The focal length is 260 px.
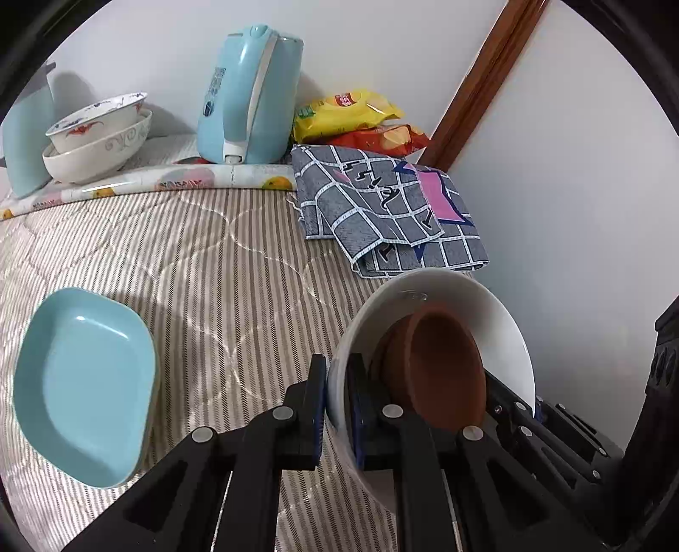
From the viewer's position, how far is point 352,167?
30.4 centimetres

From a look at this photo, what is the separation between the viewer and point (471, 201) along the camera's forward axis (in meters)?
0.488

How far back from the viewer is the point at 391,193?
0.323 m

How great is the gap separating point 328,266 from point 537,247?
1.229ft

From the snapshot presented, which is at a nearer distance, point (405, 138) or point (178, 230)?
point (178, 230)

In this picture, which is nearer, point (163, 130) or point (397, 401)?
point (397, 401)

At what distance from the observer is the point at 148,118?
23.5 centimetres

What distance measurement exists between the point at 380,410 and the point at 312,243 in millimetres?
239

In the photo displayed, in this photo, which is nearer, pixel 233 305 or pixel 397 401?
pixel 397 401

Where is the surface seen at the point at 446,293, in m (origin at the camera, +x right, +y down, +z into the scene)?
(0.060, -0.001, 0.133)

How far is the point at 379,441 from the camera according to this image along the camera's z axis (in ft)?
0.227

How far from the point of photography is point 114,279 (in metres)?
0.189

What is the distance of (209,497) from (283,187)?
1.092ft

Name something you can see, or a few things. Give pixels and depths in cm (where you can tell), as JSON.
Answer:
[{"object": "white wall", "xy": [552, 212], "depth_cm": 31.3}, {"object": "blue kettle", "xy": [251, 94], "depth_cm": 19.9}, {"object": "folded grey checked cloth", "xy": [382, 212]}, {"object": "white bowl", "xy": [450, 293], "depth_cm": 13.4}, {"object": "brown dish", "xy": [441, 365], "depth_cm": 12.6}, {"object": "light blue square plate", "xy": [85, 382]}]

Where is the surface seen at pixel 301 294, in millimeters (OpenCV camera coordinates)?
(-33, 0, 254)

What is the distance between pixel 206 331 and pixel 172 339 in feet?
0.106

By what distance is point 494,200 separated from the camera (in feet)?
1.413

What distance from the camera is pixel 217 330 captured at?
0.205 m
